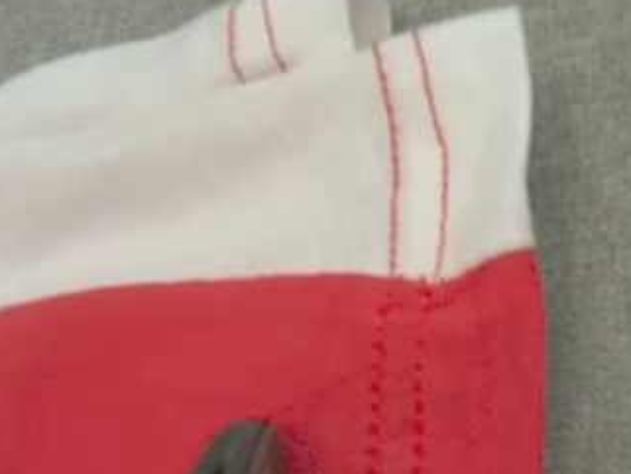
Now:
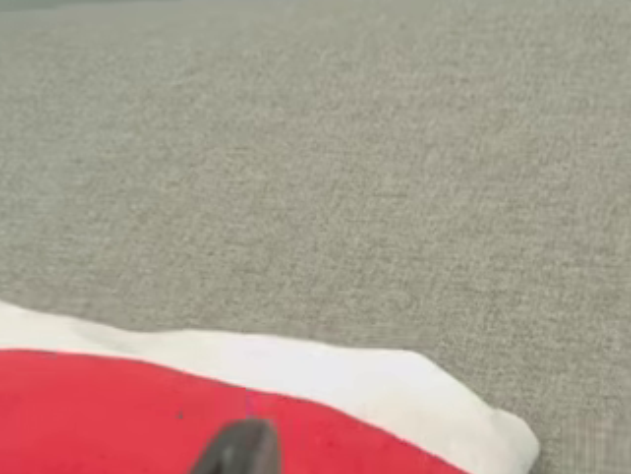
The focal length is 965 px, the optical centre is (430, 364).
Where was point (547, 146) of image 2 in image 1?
out of view
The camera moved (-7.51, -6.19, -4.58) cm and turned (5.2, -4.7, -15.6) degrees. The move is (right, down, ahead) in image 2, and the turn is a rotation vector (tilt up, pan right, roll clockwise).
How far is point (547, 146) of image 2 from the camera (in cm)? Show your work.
Same point in image 1: out of view, so can't triangulate
Depth ≈ 26.5 cm
